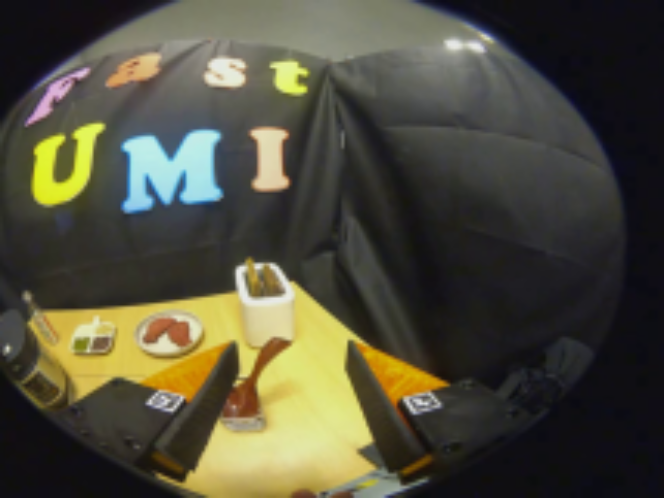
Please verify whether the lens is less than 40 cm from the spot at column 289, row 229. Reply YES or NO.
NO
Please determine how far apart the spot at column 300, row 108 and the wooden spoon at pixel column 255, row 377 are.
108.1 cm
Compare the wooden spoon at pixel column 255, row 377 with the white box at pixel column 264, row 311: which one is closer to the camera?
the wooden spoon
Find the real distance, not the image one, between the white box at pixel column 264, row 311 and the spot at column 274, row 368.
15.1 cm
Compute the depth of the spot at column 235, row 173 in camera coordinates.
70.1 cm
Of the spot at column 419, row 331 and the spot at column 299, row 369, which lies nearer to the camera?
the spot at column 299, row 369
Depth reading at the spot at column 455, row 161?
59.7 cm
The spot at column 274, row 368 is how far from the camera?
40.8 cm
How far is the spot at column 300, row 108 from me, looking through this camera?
80.0 cm
